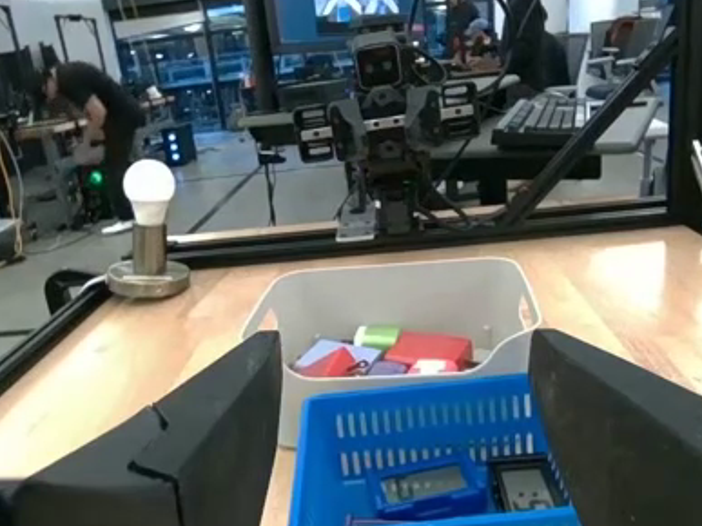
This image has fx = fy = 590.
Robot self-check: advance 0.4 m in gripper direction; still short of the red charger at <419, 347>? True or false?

false

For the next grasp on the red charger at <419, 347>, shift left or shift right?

right

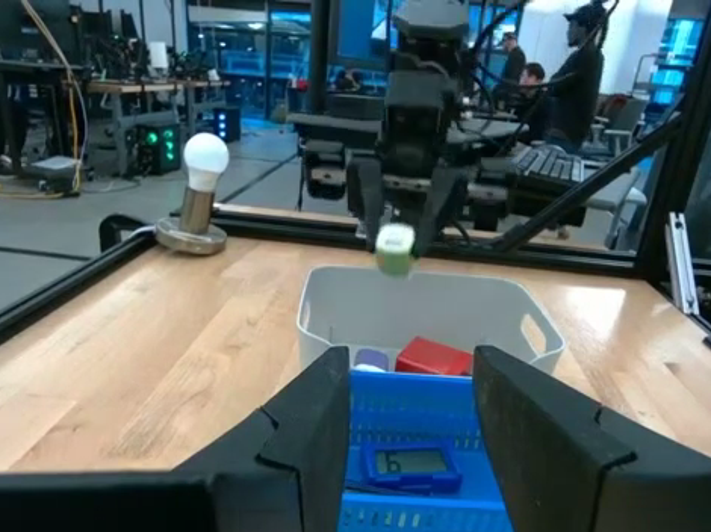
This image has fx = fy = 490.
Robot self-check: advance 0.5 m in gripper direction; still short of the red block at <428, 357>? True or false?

false

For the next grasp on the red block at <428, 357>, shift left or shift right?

right

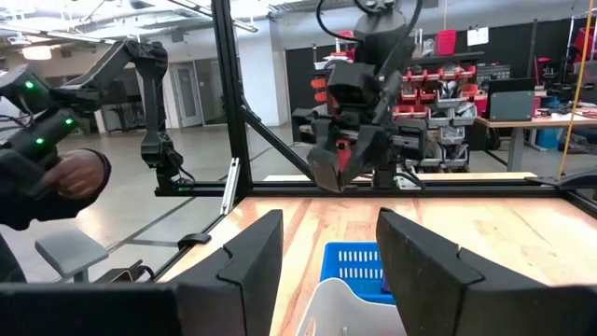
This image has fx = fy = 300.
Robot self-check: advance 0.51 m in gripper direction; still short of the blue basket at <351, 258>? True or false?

false

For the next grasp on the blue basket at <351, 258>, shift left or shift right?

right

